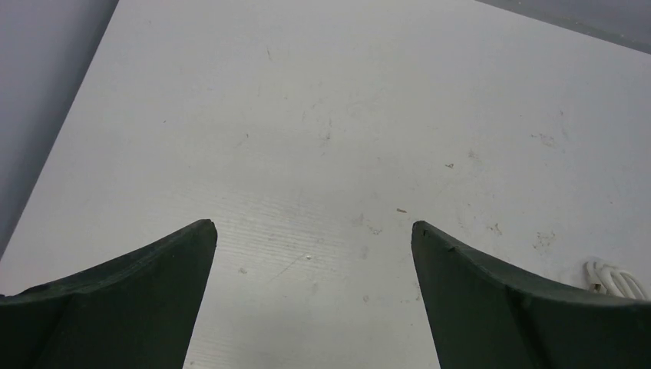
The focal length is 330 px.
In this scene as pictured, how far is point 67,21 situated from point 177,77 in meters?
0.126

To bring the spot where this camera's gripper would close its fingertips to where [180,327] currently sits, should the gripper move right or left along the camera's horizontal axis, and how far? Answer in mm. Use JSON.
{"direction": "left", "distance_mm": 44}

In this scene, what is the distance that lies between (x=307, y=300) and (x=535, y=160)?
35.7 cm

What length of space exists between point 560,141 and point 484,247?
206mm

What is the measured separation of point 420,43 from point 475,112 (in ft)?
0.412

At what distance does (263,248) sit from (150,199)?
0.435 feet

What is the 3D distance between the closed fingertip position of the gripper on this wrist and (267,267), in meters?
0.225

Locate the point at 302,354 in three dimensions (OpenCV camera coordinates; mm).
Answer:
(-22, 170, 341)

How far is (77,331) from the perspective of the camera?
6.7 cm

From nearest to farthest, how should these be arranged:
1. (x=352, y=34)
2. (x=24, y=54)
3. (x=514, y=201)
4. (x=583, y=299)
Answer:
(x=583, y=299)
(x=24, y=54)
(x=514, y=201)
(x=352, y=34)

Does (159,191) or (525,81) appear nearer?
(159,191)

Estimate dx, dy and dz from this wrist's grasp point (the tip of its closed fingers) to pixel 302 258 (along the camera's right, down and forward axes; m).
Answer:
(-0.018, 0.060, 0.216)

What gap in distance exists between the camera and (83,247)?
0.334 m

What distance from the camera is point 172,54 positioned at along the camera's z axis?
404 mm

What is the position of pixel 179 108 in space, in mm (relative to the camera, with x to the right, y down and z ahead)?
(-169, -94, 388)

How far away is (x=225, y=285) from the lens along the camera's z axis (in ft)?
1.135

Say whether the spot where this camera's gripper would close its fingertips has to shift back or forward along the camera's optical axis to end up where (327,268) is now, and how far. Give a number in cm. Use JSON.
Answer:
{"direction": "forward", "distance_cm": 21.8}

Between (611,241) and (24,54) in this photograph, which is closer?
(24,54)

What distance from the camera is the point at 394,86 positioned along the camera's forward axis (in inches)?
17.46

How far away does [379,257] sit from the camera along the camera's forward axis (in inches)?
14.96

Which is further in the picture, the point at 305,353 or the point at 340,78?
the point at 340,78

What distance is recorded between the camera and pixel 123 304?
0.083m

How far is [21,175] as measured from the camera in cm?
34.5

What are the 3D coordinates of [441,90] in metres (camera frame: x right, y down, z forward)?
(0.162, -0.135, 0.455)

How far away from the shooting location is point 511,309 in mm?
69

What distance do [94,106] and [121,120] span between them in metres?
0.035

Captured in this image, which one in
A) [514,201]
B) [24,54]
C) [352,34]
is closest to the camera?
[24,54]
